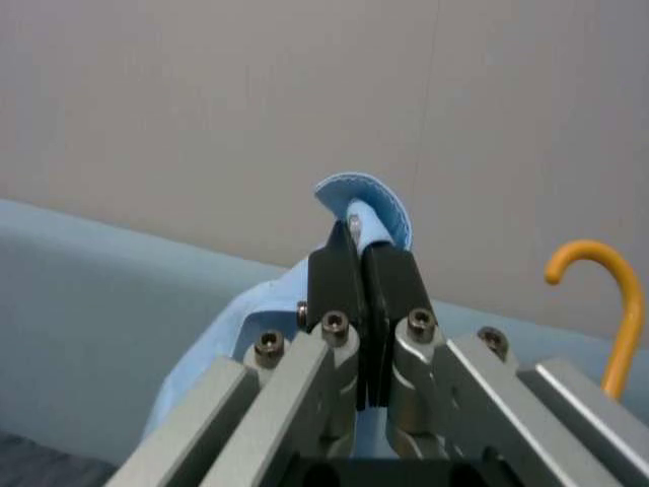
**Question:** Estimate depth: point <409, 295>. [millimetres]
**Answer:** Approximately 107 mm.

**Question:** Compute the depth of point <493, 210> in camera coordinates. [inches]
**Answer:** It's 25.2 in away.

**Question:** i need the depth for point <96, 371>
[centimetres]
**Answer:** I'd estimate 71.8 cm.

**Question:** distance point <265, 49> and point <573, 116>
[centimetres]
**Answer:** Roughly 58.6 cm in a straight line.

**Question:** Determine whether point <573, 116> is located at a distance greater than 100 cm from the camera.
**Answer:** No.

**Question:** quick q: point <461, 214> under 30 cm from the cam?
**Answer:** No.

